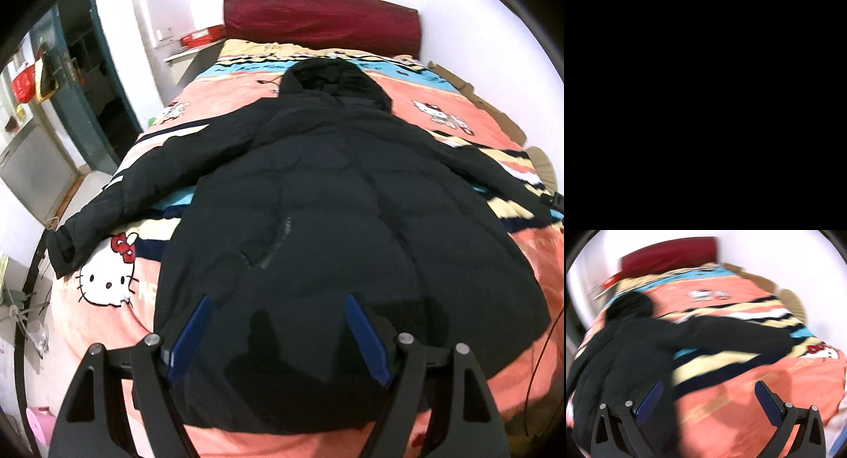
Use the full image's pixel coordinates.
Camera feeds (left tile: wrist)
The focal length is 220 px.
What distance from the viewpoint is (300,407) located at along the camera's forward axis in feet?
0.363

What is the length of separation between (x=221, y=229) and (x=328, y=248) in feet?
0.386

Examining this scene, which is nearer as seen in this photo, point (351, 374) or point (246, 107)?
point (351, 374)

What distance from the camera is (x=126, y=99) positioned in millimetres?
900

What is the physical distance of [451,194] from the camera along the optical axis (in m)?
0.253

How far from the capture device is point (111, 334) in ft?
0.676

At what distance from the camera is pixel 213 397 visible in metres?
0.114

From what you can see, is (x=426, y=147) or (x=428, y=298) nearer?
(x=428, y=298)

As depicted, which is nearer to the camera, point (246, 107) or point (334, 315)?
point (334, 315)

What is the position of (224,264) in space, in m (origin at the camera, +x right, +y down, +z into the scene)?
(-0.052, 0.027, 0.201)

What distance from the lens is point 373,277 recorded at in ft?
0.551

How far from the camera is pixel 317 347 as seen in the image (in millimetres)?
135

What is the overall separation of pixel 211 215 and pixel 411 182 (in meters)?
0.288

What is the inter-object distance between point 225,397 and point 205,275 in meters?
0.119

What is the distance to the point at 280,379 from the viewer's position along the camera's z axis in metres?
0.124

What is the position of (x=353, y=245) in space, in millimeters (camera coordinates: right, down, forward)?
(69, 8, 191)

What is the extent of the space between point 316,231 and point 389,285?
0.086 metres
